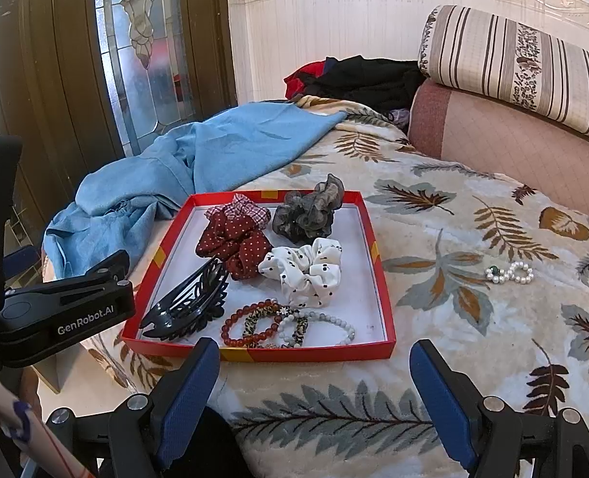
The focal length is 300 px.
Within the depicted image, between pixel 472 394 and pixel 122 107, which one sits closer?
pixel 472 394

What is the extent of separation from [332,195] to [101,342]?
1.186ft

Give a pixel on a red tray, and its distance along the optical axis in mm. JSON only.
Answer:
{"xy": [299, 355], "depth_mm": 240}

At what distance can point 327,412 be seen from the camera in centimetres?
21.5

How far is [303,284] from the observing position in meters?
0.283

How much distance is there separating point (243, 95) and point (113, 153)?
0.670 metres

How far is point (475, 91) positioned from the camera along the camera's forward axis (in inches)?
21.37

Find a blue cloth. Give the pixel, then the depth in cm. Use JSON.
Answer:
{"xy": [165, 190], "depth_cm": 44.4}

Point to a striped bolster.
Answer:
[552, 79]

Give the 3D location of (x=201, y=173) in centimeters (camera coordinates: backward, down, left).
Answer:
(-51.7, -12.2, 17.1)

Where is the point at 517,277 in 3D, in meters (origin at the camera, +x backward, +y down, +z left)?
(-0.314, 0.046, -0.298)

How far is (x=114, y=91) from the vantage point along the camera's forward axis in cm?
82.1

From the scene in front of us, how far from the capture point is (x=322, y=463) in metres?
0.186

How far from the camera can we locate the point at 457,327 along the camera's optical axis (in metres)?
0.271

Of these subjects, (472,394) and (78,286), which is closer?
(472,394)

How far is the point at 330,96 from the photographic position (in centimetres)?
83.8

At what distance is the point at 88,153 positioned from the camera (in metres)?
0.825

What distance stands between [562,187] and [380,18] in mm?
782

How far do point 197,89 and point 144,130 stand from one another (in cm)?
29.2

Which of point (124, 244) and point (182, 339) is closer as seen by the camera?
point (182, 339)

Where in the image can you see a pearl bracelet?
(509, 273)
